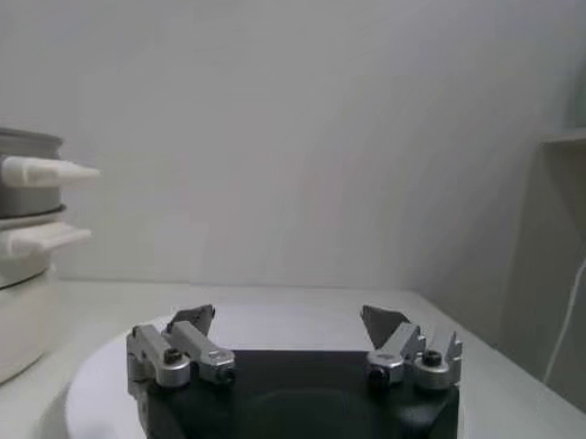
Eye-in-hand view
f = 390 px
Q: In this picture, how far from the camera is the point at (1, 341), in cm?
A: approximately 31.2 centimeters
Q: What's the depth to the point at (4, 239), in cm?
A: approximately 29.6 centimeters
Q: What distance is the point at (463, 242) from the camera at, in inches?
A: approximately 28.0 inches
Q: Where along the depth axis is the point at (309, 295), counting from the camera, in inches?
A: approximately 25.1 inches
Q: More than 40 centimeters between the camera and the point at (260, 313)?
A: yes
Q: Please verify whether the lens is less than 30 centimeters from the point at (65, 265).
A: no
